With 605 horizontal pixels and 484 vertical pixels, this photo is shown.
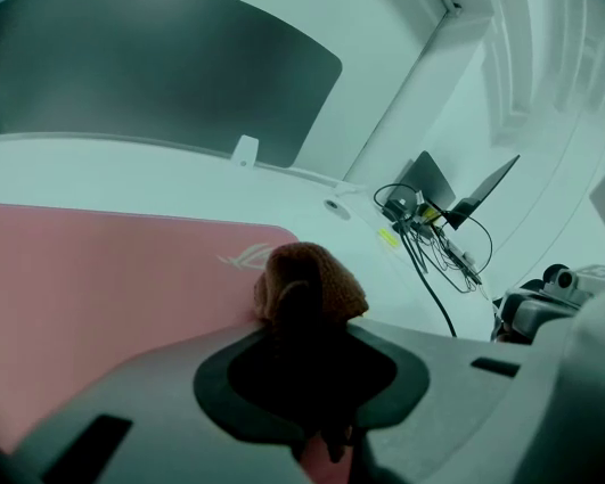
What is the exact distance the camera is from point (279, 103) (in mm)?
239

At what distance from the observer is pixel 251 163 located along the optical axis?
0.30 meters

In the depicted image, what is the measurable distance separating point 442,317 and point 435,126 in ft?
2.15

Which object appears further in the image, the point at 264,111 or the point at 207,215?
the point at 264,111

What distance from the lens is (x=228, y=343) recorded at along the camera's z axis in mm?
69

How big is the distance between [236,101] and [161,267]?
26.0 cm

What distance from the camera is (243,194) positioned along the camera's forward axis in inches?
9.36

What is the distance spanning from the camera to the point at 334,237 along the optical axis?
0.27m

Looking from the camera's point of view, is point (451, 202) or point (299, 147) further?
point (451, 202)

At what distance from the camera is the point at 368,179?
0.69 m

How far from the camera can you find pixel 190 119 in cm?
20.6

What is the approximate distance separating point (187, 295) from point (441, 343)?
0.15 metres

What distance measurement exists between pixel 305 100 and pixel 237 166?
17.2 centimetres

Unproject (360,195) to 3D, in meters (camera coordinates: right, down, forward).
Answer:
(0.139, -0.112, 0.389)

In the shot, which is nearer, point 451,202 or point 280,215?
point 280,215

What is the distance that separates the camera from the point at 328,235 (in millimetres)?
266

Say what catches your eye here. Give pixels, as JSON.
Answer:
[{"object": "dark brown bunched wad", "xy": [312, 278]}]

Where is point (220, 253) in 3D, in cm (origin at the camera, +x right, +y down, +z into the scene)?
(-7.5, 1.1, 15.1)
